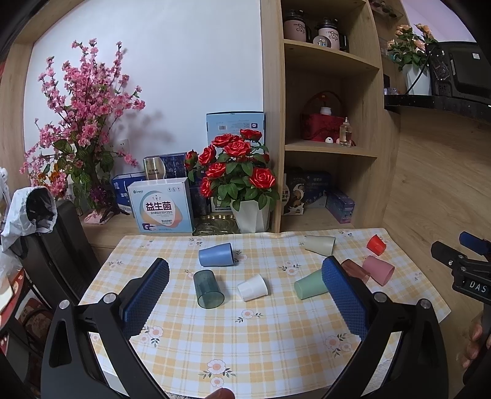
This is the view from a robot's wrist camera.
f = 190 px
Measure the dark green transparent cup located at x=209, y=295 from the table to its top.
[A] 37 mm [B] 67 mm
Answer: B
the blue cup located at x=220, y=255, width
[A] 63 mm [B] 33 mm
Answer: A
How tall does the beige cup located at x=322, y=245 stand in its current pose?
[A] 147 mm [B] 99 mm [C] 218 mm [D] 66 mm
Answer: D
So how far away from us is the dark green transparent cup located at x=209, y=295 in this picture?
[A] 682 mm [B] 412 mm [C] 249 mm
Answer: B
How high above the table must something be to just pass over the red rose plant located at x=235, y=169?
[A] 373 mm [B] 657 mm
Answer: A
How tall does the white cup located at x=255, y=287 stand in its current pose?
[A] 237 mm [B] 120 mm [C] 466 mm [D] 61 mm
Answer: D
